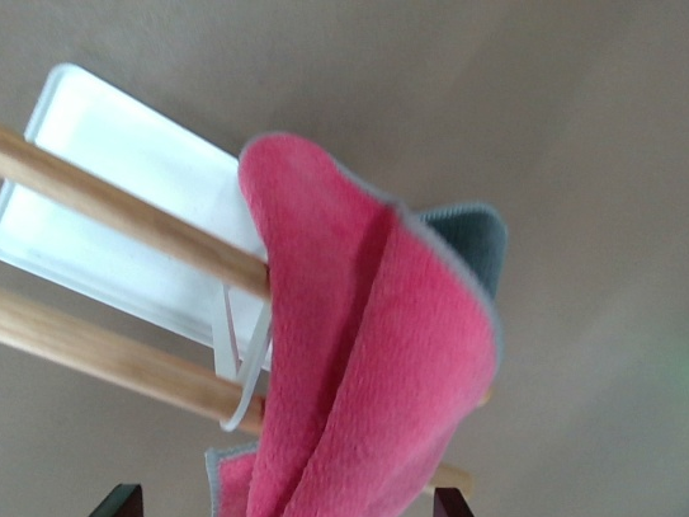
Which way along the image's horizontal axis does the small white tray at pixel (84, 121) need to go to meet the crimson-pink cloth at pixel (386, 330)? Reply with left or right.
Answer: Right.
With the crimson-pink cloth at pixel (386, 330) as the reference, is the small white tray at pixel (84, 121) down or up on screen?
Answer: Up.
